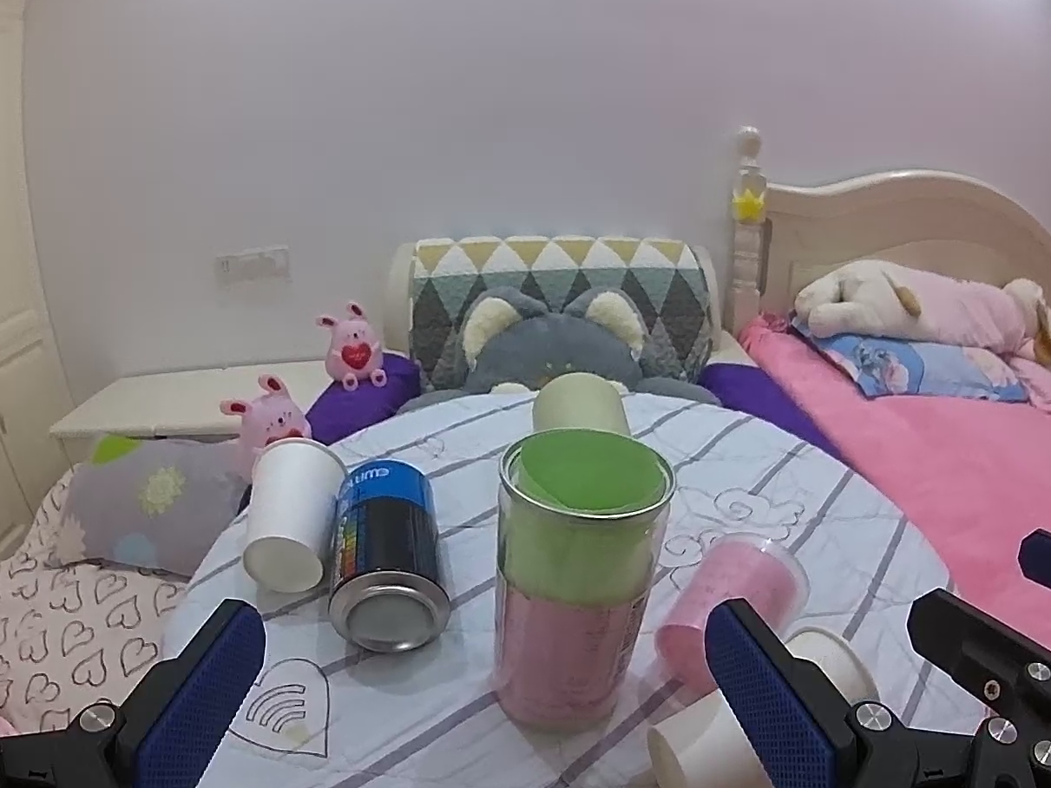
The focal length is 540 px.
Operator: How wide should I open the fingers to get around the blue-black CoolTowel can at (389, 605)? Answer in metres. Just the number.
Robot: 0.056
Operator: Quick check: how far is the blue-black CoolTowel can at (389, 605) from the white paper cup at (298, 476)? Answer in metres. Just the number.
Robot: 0.122
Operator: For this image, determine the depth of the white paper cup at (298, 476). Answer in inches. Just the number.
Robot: 13.2
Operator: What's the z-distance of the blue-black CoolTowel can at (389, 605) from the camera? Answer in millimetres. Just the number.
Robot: 259
